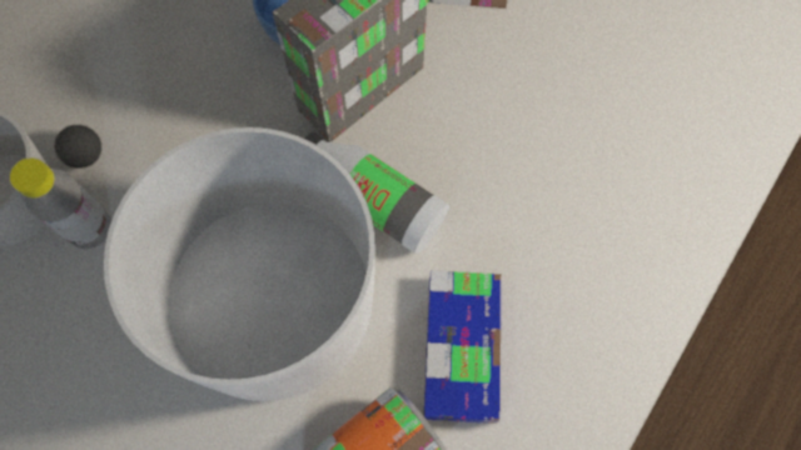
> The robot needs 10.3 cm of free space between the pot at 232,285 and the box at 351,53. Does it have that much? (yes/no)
No
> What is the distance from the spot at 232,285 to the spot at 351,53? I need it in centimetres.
23.9
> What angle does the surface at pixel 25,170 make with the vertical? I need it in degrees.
90
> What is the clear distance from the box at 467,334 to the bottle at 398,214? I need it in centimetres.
2.1
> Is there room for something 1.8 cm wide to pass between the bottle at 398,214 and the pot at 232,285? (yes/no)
No
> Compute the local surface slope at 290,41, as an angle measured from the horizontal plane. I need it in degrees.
90
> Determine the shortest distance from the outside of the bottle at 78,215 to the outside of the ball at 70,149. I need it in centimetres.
3.3
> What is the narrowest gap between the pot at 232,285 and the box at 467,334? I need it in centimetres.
5.0
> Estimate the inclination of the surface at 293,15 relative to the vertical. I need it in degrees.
90
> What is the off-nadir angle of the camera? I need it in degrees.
20
